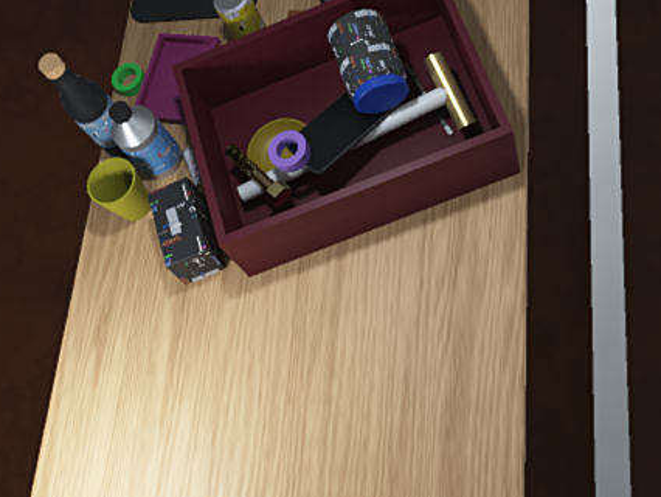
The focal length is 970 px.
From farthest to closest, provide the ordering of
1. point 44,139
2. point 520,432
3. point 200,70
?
point 44,139, point 200,70, point 520,432

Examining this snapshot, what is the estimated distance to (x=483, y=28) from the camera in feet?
4.625

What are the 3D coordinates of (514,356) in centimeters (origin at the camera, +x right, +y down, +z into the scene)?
(23.0, 13.5, 122.2)

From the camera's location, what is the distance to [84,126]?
4.570ft

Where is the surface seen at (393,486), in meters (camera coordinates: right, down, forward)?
(0.077, 0.291, 1.201)

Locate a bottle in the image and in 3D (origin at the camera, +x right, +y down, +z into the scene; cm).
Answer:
(145,140), at (-26.1, -15.2, 135.8)

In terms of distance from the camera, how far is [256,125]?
56.84 inches

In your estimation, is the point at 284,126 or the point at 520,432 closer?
the point at 520,432

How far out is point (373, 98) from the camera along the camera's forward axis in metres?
1.281

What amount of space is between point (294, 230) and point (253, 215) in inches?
5.32

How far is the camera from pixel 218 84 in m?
1.426

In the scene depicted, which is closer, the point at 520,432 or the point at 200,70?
the point at 520,432

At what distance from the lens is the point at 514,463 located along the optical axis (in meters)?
1.175

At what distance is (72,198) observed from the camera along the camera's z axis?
2.496m

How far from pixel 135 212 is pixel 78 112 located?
164 millimetres

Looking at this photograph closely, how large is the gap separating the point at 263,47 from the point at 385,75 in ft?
0.709

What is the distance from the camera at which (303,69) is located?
1.452m

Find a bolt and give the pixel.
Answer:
(258, 176)

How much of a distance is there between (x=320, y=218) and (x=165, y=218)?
0.230 meters
